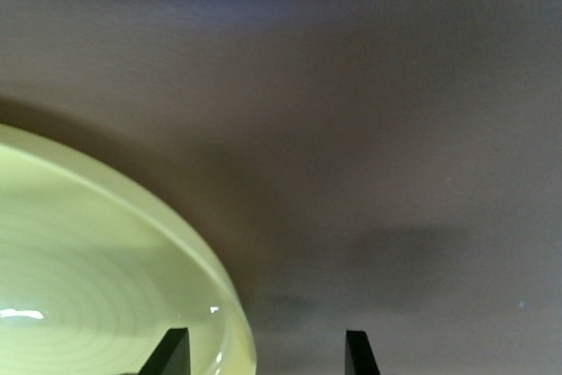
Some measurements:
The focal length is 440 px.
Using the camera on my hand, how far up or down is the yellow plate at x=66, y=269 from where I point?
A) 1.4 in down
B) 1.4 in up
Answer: B
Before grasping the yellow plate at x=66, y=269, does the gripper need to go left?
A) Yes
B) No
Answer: A
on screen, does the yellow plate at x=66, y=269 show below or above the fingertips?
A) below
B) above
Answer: B
